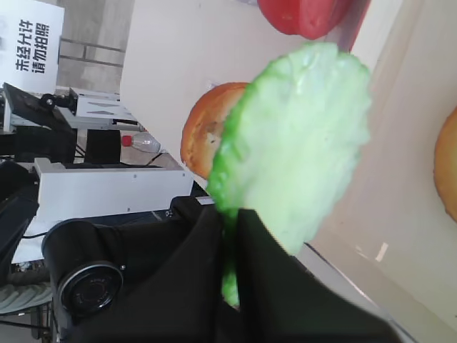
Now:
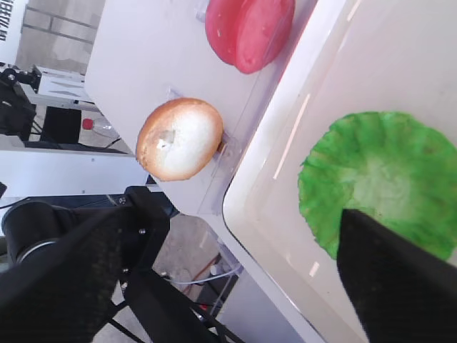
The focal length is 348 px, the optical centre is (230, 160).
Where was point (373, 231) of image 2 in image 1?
on the gripper
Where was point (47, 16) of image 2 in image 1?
[80, 45]
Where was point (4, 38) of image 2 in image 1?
[43, 70]
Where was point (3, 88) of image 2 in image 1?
[43, 114]
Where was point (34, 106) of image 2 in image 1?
[75, 130]
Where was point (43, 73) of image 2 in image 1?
[80, 96]
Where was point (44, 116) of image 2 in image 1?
[86, 139]
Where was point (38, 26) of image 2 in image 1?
[73, 55]
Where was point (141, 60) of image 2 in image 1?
[176, 58]
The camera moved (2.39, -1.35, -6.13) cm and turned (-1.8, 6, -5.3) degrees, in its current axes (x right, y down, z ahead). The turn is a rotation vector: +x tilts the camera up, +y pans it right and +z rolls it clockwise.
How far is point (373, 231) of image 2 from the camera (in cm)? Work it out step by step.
Same point in image 1: it moves with the camera, so can't triangulate
Estimated depth: about 9.9 cm
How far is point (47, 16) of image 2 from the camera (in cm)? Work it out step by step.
Same point in image 1: (80, 45)
Lens distortion: small
Corrected for the turn = (80, 45) rotated by (1.8, -6, 5.3) degrees = (45, 10)
Parallax in y = 10 - 16 = -6 px, too small to triangulate
Estimated depth: about 254.3 cm
